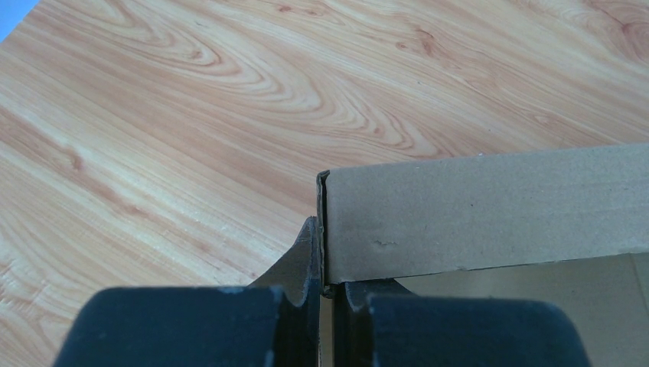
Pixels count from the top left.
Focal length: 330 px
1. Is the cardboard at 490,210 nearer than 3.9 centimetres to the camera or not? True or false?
false
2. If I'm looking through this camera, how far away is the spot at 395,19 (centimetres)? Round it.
26 centimetres
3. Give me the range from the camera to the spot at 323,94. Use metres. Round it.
0.24 metres
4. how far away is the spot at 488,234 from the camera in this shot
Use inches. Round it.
3 inches
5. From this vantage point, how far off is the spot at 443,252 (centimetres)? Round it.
8 centimetres
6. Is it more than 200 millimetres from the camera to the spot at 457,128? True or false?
true
